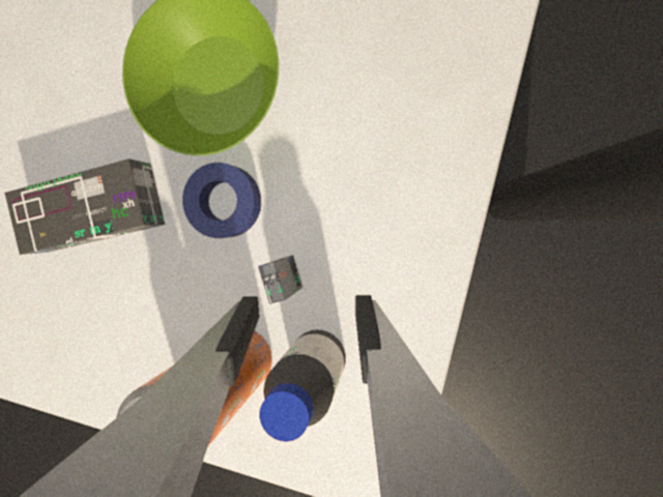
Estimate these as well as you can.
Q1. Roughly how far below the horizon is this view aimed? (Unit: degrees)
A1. 80°.

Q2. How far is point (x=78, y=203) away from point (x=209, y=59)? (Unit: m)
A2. 0.16 metres.

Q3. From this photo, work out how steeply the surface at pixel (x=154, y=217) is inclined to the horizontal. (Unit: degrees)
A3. 90°.

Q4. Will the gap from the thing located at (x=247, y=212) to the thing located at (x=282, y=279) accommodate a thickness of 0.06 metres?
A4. No.

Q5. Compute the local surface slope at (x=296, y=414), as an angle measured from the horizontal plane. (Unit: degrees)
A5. 0°.

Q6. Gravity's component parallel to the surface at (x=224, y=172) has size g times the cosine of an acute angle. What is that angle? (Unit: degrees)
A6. 90°.

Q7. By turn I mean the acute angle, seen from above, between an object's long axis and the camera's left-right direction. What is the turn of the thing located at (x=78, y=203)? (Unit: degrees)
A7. 12°.

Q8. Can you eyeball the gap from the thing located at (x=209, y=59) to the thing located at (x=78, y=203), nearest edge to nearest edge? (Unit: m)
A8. 0.03 metres.

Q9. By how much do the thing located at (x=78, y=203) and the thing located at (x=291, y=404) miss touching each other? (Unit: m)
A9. 0.15 metres.

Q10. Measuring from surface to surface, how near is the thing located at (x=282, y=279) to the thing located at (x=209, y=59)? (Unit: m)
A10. 0.09 metres.

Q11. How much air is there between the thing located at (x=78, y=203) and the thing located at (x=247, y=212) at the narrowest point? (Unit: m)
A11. 0.03 metres.

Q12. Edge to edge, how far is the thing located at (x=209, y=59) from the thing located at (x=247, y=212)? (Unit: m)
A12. 0.01 metres.

